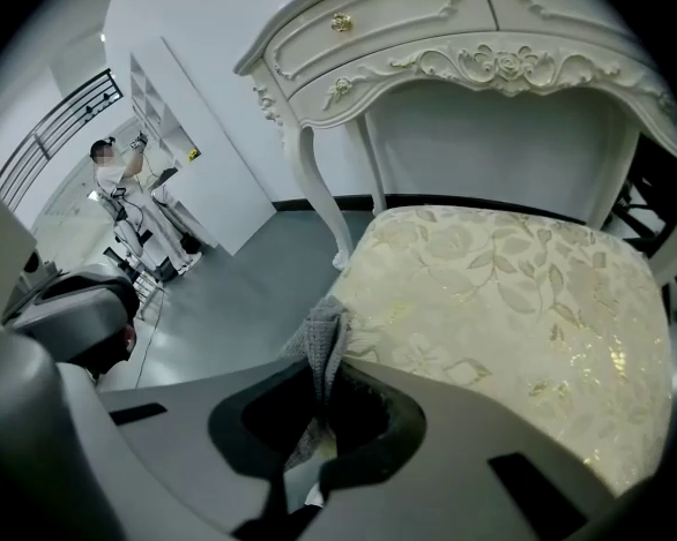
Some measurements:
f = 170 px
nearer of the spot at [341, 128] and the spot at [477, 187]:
spot at [477, 187]
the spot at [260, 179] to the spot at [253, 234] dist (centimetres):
47
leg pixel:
[322, 202]
